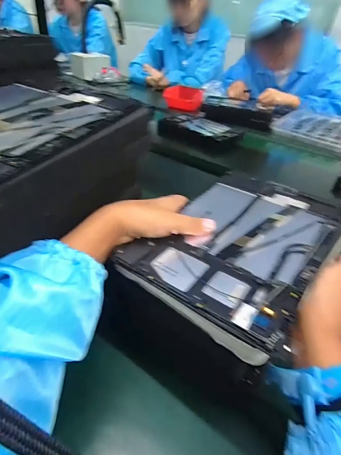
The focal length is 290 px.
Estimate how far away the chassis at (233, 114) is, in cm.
104.1
